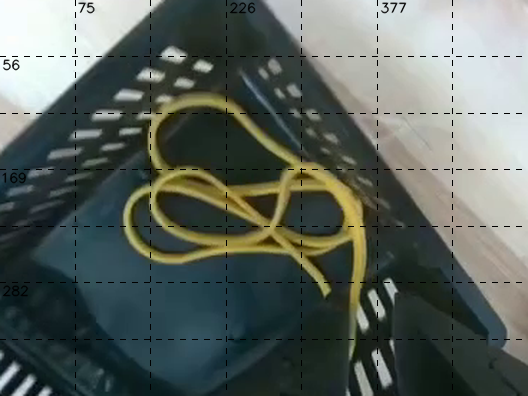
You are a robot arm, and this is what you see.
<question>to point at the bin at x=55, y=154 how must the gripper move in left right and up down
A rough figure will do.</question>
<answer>Left 7 centimeters; up 3 centimeters.</answer>
